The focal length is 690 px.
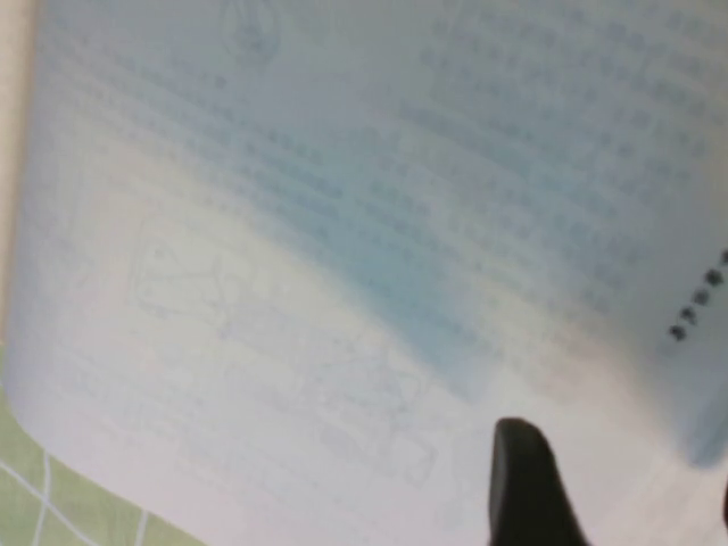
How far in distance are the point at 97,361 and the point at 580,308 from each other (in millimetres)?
131

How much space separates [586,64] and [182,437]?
0.447 ft

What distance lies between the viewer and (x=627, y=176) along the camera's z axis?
12.3 cm

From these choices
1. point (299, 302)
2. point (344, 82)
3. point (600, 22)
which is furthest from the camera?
point (299, 302)

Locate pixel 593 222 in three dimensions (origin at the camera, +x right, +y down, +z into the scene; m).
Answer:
(0.043, -0.012, 0.128)

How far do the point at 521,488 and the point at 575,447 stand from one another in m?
0.06

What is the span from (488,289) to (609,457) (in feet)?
0.14

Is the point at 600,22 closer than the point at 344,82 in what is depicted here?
Yes

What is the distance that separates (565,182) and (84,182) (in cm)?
11.7

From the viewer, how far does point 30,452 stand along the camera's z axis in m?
0.27

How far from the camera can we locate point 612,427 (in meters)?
0.14

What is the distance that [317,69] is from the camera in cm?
13.9

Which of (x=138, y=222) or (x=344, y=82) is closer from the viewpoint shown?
(x=344, y=82)

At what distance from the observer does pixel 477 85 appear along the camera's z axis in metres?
0.13

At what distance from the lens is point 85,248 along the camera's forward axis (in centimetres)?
18.1

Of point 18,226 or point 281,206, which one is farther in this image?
point 18,226

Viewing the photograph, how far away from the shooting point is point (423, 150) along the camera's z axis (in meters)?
0.14

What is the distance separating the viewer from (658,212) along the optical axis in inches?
4.83

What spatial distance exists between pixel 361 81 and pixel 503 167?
33 millimetres

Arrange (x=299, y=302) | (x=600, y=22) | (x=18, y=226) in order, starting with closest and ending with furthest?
1. (x=600, y=22)
2. (x=299, y=302)
3. (x=18, y=226)

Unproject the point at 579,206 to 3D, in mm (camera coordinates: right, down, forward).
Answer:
(40, -15, 128)

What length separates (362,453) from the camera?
16.6 cm

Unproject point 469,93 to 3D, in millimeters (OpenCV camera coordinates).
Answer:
(20, -36, 129)
